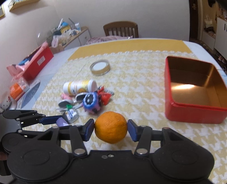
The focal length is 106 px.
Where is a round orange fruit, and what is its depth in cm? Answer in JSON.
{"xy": [111, 127], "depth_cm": 12.7}
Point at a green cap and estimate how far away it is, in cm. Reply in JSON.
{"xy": [69, 106], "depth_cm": 29.1}
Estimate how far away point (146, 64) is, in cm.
36.3
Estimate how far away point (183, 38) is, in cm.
94.2
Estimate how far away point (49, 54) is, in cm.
67.7
